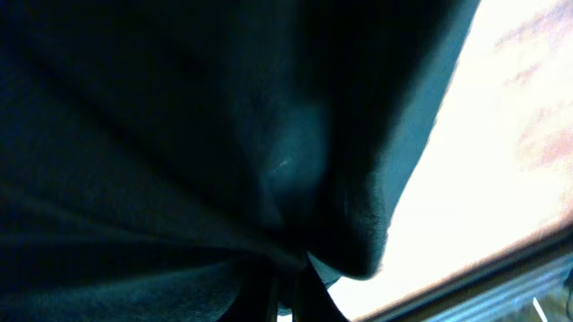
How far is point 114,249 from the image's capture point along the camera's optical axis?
0.116 m

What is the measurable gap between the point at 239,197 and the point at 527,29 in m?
0.136

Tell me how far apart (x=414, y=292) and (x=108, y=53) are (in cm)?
23.9

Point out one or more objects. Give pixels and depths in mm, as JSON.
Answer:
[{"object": "black T-shirt", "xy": [179, 134], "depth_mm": 102}]

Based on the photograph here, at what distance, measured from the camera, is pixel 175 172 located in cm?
10.9

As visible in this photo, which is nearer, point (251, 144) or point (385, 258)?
point (251, 144)

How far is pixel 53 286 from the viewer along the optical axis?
11.7 centimetres

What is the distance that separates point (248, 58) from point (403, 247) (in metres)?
0.148

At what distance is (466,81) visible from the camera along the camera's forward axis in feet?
0.402

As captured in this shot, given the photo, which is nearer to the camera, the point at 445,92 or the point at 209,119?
the point at 209,119

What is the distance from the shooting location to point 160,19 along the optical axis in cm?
8.1

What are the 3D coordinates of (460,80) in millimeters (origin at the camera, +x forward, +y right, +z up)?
(121, 73, 35)

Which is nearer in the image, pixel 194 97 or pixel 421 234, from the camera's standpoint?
pixel 194 97

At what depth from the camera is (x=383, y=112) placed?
0.116 meters

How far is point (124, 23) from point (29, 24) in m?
0.022

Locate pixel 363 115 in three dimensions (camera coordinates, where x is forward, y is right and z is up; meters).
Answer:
(0.117, 0.031, 0.019)

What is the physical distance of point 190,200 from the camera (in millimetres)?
115

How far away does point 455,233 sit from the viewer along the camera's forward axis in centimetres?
18.7
